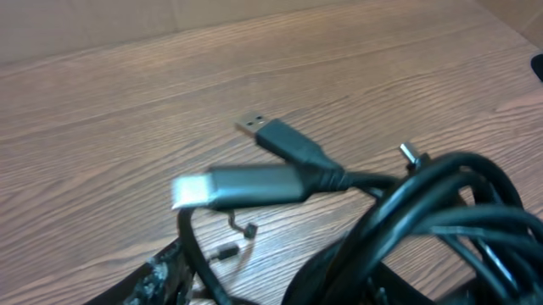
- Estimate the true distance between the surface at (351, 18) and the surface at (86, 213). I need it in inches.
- 24.1 inches
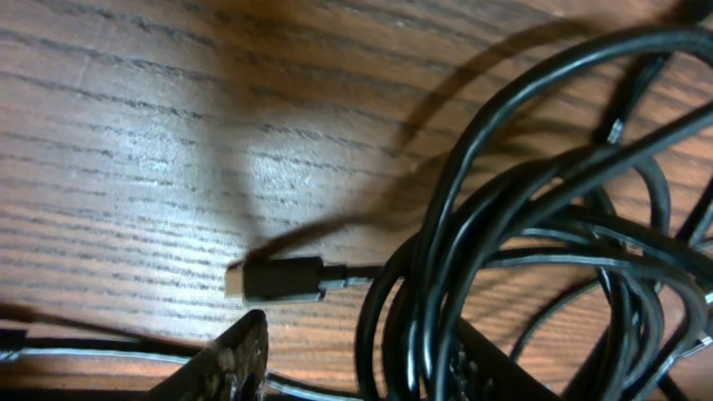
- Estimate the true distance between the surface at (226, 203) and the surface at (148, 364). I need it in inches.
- 3.3 inches
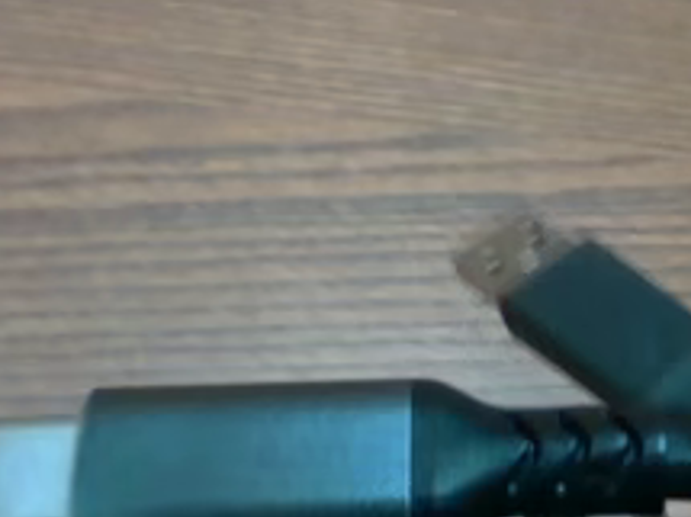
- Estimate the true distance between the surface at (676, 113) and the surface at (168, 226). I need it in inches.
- 7.5 inches
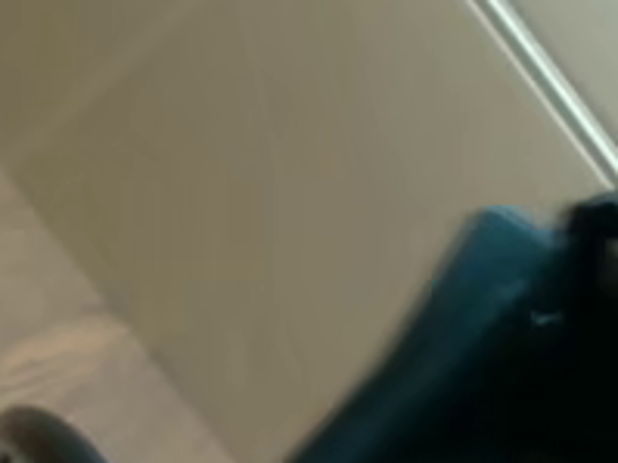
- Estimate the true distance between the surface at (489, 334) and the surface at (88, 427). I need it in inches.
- 24.7 inches
